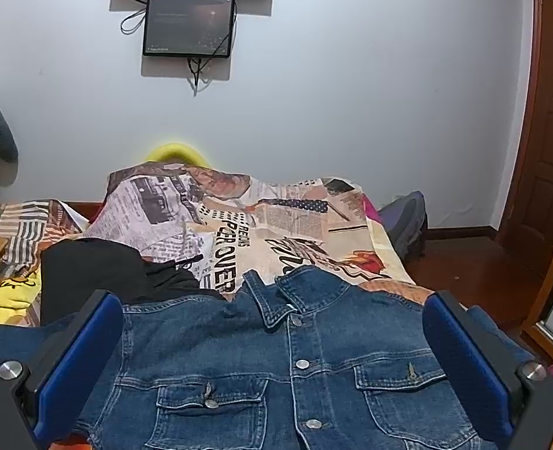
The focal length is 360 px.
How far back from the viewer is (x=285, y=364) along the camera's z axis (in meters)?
0.412

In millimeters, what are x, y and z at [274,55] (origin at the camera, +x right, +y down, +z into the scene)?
(-9, -752, 1481)

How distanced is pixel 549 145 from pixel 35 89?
8.923 ft

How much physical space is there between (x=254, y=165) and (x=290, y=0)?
79.8cm

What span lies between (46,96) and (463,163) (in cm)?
227.4

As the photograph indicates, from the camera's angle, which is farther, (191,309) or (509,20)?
(509,20)

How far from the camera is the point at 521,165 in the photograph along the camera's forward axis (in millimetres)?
1840

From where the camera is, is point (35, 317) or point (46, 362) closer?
point (46, 362)

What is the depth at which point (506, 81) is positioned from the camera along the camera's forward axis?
1.738 meters

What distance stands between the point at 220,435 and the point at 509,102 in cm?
233.0

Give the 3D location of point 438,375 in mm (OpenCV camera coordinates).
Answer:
(172, 164, 334)

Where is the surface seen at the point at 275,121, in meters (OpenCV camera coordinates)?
(-0.005, -0.477, 1.614)

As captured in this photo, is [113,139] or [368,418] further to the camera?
[113,139]

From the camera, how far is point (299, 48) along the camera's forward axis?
4.872 ft

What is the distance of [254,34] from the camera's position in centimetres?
142.5

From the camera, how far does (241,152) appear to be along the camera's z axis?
1.647 m

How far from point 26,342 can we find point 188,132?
1.301m

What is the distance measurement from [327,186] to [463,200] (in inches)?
56.51

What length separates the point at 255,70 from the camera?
4.903ft

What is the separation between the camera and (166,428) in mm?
315

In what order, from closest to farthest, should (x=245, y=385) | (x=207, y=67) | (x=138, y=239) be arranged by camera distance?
(x=245, y=385)
(x=138, y=239)
(x=207, y=67)

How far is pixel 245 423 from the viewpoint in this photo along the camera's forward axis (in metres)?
0.322

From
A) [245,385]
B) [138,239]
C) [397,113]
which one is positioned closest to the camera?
[245,385]
